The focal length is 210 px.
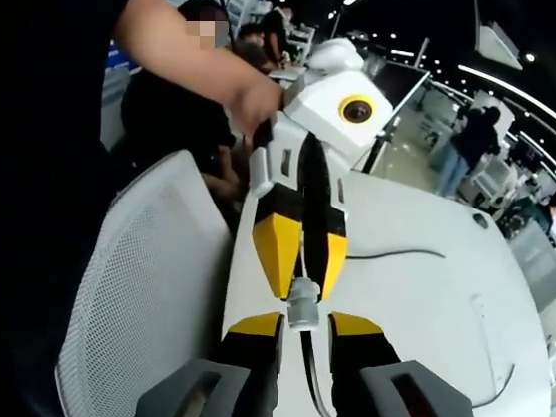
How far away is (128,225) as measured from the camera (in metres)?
0.20

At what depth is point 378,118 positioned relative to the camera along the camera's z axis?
120 mm

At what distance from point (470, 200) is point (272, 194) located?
3.23 meters

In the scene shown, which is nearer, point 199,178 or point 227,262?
point 199,178

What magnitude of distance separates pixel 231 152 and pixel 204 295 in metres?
0.68

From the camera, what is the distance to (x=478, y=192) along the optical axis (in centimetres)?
183.7

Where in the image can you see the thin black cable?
(313, 375)

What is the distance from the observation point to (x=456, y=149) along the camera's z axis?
1.90m

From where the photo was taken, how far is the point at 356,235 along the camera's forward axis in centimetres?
42.5

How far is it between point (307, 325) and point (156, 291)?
0.21m

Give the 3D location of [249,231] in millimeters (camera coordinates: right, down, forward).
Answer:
(-53, 43, 384)

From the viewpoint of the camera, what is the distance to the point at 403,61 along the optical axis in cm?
335.2

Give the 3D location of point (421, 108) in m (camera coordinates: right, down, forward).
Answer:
(3.291, -2.400, 3.695)

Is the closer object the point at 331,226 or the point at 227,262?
the point at 331,226

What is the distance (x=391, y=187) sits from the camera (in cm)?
61.1

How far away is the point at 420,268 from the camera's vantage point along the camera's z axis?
0.38 metres

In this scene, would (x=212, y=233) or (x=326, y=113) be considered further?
(x=212, y=233)

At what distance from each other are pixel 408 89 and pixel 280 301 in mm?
593
